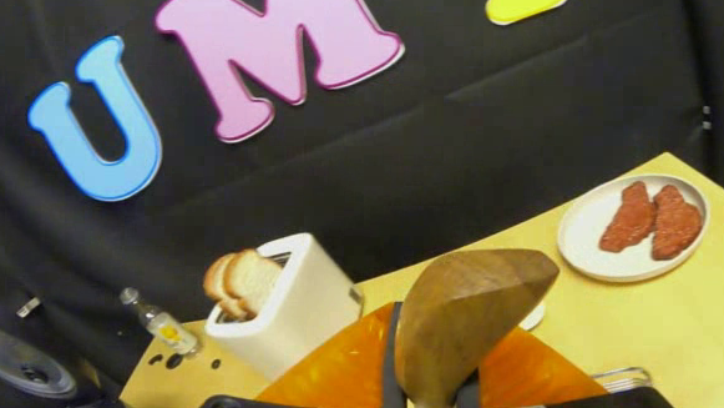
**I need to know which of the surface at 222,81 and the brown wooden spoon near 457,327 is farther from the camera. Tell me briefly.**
The surface at 222,81.

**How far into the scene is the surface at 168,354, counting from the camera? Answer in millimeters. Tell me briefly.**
780 mm, roughly.

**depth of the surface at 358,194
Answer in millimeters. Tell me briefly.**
Approximately 735 mm.

